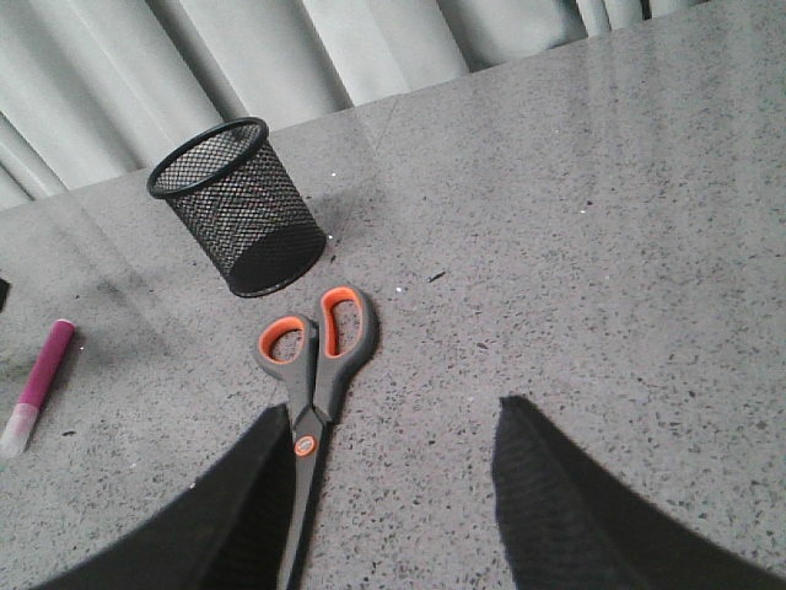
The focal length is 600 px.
jaw tip to the scissors @ column 310, row 393 distance	21.6 cm.
